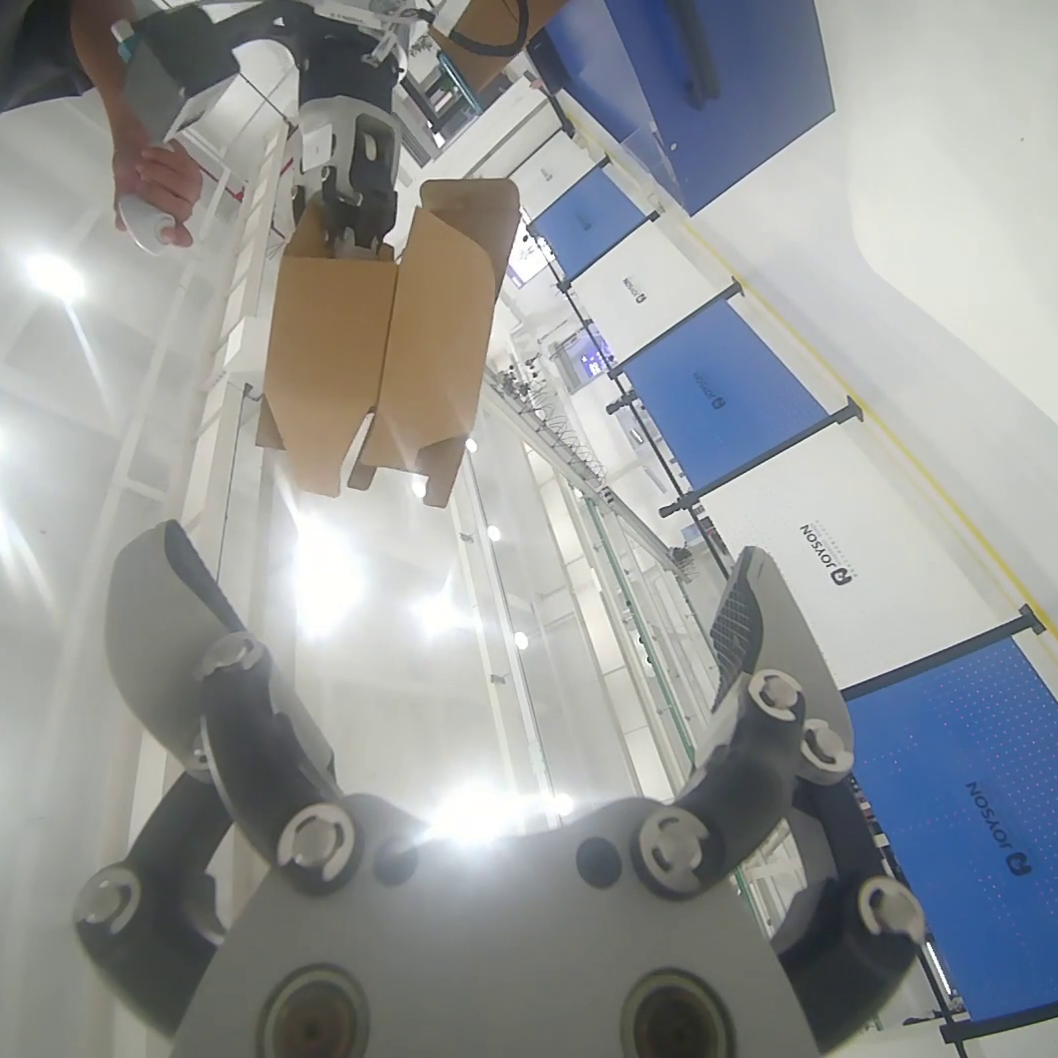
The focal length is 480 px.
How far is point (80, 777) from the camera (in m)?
3.34
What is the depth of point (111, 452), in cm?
473.0
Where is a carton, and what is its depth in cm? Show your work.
Pixel: (392, 340)
Edge pixels: (273, 306), (486, 353)
Size in the image = √((486 − 273)² + (353 − 306)²) = 218 px
True size ≈ 13.0 cm
Distance = focal length × true size / size in the image = 480 × 13.0 / 218 = 28.6 cm
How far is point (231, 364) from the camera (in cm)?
609.2
